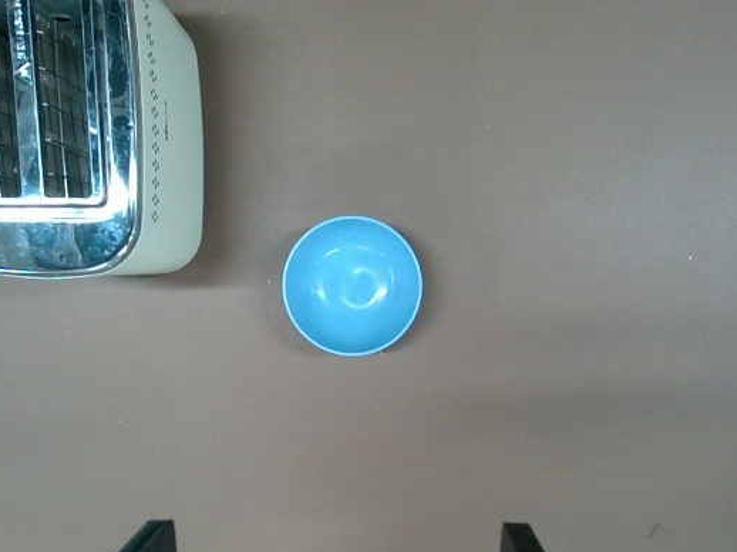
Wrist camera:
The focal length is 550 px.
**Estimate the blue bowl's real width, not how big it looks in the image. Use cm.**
I'd say 13.6 cm.

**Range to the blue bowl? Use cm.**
The camera is 56.7 cm from the blue bowl.

